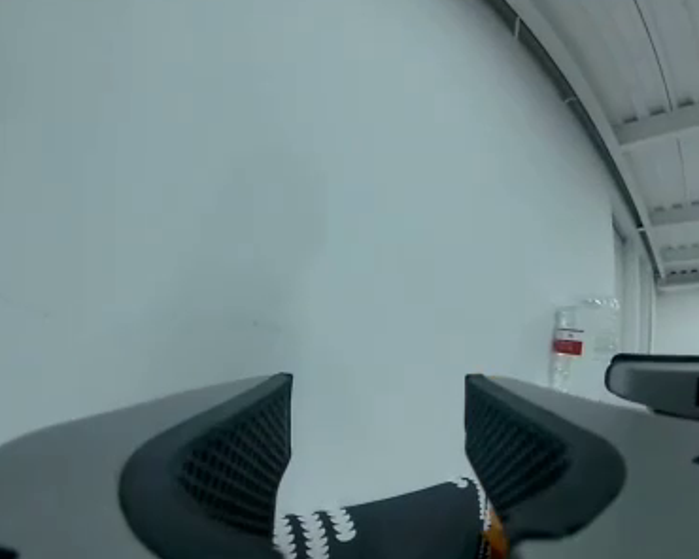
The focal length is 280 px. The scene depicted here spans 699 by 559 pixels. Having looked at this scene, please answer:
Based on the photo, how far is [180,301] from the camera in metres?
0.43

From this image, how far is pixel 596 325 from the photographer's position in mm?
898

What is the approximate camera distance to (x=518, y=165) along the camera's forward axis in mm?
974

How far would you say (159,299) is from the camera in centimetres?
41.6

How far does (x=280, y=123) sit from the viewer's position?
0.52 metres

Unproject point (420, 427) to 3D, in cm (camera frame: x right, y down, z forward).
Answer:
(16.6, 36.8, 65.9)

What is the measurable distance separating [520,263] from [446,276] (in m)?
0.41

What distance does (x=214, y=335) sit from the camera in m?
0.46

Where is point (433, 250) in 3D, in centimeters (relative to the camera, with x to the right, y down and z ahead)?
(21.3, -7.3, 70.1)

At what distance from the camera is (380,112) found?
0.64 m

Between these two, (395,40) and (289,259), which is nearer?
(289,259)

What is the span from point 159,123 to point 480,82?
3.608 feet

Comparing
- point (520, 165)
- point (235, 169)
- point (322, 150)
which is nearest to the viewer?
point (235, 169)

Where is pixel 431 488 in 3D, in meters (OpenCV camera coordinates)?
(0.203, 0.561, 0.664)

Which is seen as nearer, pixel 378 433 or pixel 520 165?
pixel 378 433

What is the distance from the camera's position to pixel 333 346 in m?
0.56

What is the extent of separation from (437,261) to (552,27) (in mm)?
1887

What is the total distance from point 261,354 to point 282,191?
29.6 cm

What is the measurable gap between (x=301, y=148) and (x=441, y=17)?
913 mm

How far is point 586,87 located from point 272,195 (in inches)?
85.04

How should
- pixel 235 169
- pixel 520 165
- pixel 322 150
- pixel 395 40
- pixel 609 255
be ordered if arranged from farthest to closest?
pixel 609 255, pixel 520 165, pixel 395 40, pixel 322 150, pixel 235 169

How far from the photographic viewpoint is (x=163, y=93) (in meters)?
0.41
